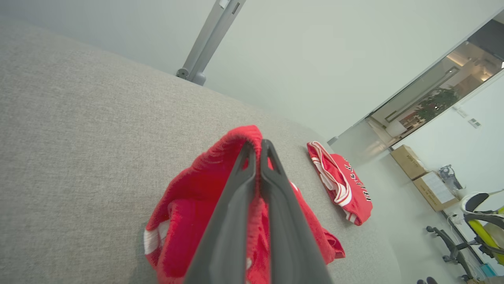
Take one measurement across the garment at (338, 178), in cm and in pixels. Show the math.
Physical size ~ 18.6 cm
Edge pixels: (314, 141), (366, 220)
Size in the image = sqrt((366 - 314)**2 + (220 - 141)**2) = 95 px
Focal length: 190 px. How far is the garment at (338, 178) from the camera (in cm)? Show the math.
Distance = focal length * physical size / size in the image = 190 * 18.6 / 95 = 37.2 cm
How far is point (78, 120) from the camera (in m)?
0.183
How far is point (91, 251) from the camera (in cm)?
13.5
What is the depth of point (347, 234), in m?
0.357
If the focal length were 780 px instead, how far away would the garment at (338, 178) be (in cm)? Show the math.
Distance = focal length * physical size / size in the image = 780 * 18.6 / 95 = 152.7 cm
